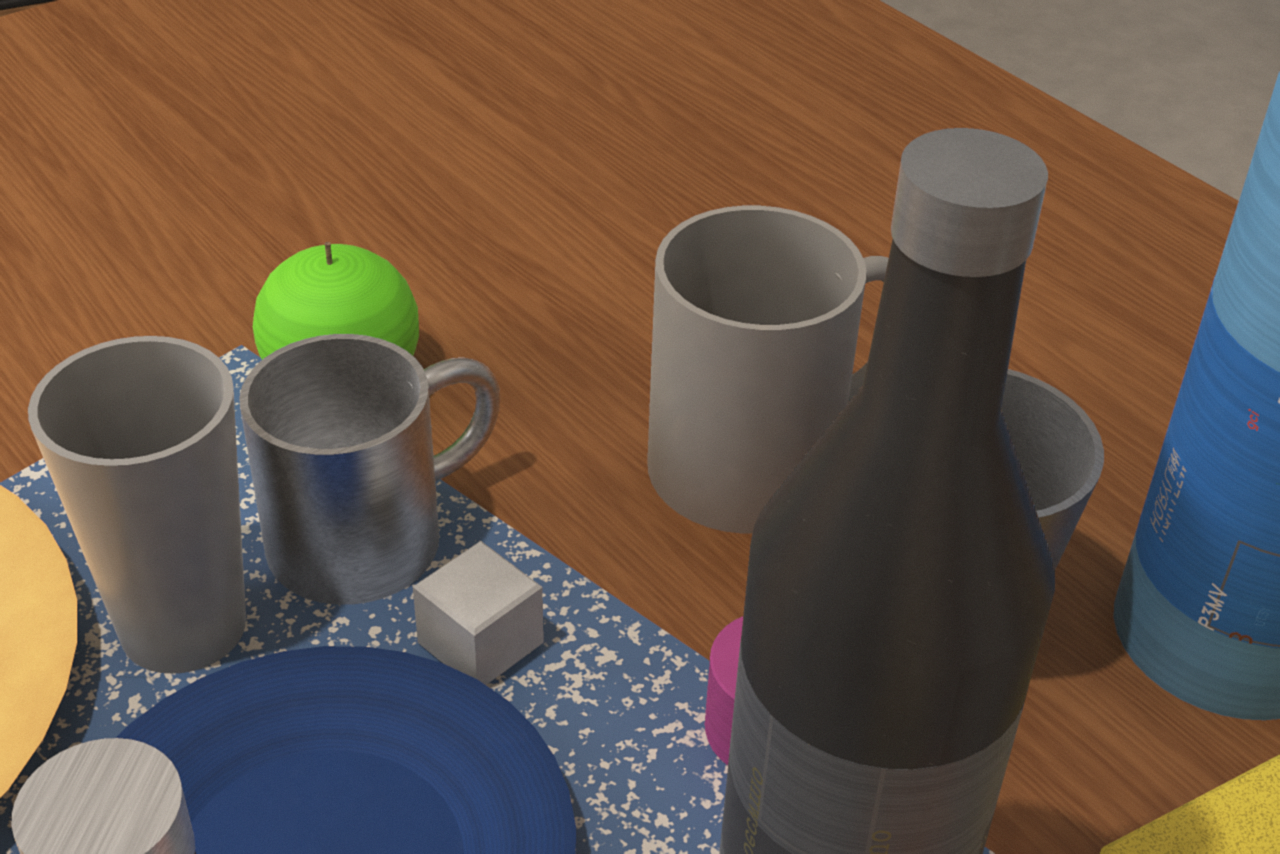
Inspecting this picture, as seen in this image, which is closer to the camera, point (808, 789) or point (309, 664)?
point (808, 789)

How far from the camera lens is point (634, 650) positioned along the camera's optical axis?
643 millimetres

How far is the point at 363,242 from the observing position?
2.749 feet

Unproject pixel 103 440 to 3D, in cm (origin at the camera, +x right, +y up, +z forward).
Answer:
(-19.3, -0.5, 60.7)

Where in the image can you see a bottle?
[903, 550]

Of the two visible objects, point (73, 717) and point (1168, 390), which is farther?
point (1168, 390)

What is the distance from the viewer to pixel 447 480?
711 millimetres

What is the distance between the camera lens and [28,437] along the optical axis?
72.4cm

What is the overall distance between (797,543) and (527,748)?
0.216 metres

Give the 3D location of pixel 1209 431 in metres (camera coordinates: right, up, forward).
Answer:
(0.191, -0.002, 0.569)

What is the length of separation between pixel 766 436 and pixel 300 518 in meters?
0.180

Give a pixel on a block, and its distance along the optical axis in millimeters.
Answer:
[479, 613], 610 millimeters

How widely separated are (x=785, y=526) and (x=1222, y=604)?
25.6 centimetres

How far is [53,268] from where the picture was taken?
815mm

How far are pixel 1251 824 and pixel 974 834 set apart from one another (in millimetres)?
153

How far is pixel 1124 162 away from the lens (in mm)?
912

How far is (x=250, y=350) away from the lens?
2.534 ft

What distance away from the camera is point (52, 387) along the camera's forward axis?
1.895 feet

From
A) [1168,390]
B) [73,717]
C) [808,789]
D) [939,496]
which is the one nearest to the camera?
[939,496]
